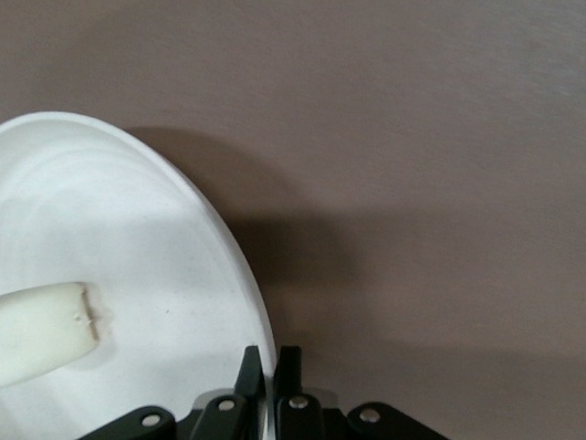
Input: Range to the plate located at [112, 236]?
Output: I'd say 7.1 inches.
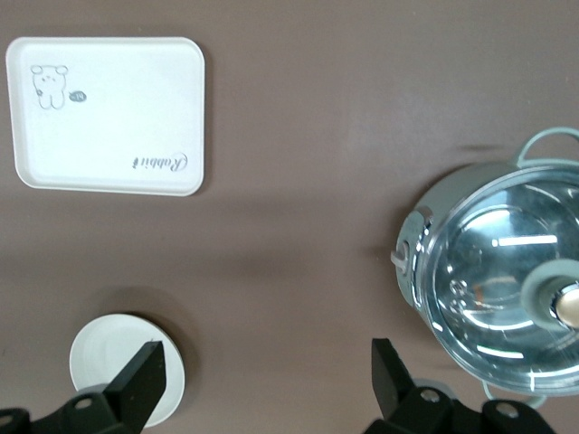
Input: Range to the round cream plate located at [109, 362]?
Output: I'd say 22.9 inches.
